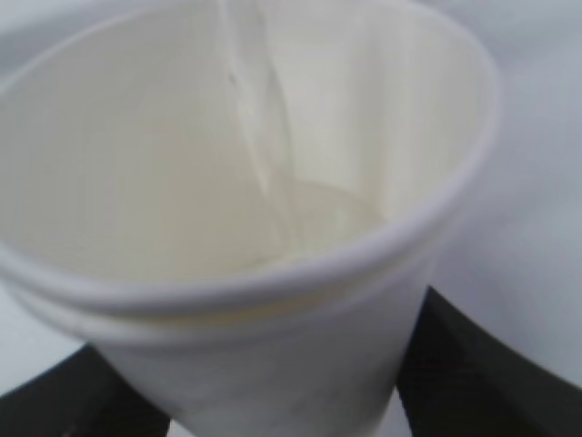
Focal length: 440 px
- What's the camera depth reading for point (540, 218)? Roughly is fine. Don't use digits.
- Nineteen centimetres
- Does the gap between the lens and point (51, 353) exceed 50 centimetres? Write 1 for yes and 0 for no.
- 0
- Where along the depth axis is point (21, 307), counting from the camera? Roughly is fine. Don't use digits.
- Twenty-one centimetres
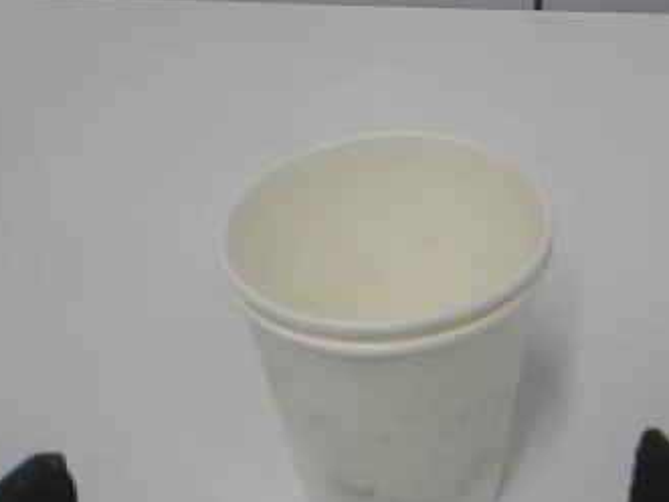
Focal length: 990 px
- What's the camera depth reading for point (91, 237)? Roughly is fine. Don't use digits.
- Thirty-seven centimetres
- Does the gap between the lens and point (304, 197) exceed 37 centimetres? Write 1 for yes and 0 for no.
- 0
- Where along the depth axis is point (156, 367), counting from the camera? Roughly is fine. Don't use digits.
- Thirty-one centimetres
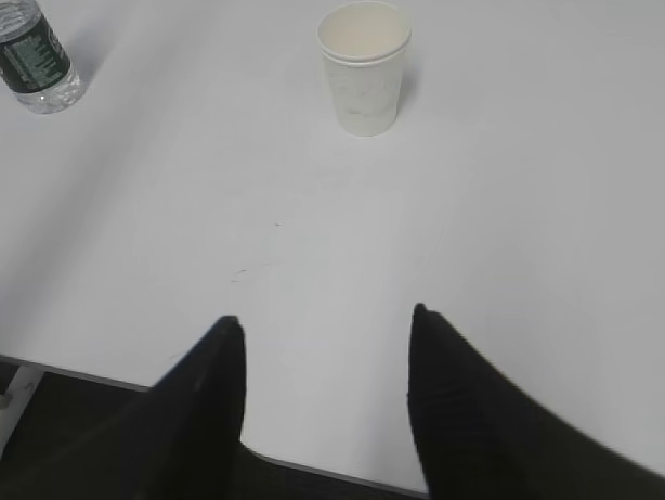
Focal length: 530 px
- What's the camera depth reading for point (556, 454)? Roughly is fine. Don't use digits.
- Seven centimetres
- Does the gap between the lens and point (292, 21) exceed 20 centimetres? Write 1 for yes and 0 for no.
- 1
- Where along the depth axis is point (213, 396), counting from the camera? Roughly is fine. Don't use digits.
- Nine centimetres
